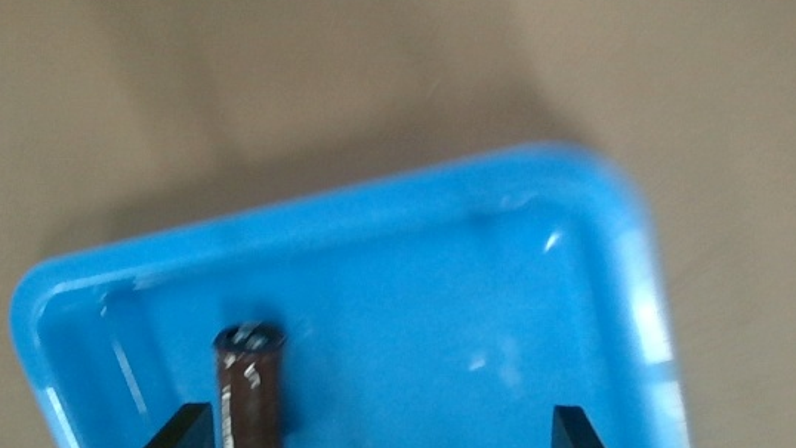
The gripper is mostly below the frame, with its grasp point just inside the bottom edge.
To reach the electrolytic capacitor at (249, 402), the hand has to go left.
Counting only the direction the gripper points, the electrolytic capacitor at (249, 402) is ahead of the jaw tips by 74 mm.
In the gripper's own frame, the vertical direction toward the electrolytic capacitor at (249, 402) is down.
